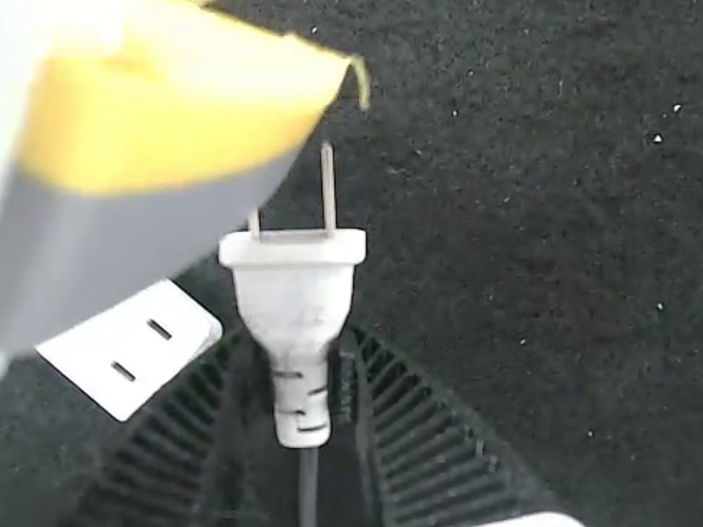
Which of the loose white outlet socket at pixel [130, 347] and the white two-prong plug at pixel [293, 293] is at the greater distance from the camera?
the loose white outlet socket
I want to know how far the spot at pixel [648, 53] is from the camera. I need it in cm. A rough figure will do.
18 cm
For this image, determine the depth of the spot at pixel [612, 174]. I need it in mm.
174 mm
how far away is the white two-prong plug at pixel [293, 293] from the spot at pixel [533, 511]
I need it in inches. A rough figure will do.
2 in
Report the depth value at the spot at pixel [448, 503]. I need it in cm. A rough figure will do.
9 cm
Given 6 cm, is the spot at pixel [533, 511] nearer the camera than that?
nope
